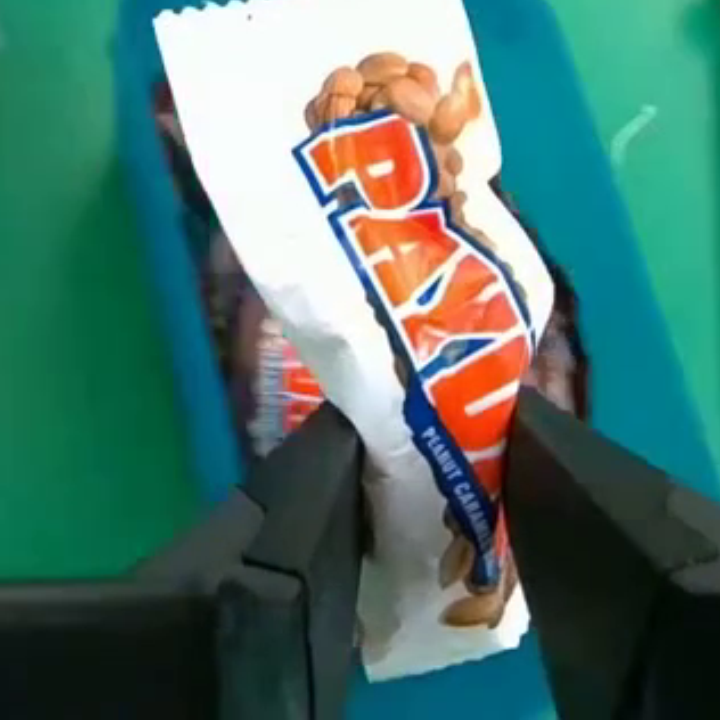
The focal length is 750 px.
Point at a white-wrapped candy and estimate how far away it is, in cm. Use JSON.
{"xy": [326, 71], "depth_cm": 10.1}
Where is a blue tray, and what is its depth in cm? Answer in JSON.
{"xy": [554, 162], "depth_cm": 22.5}
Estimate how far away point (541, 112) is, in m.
0.23
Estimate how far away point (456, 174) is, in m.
0.10
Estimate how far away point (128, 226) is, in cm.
22.0
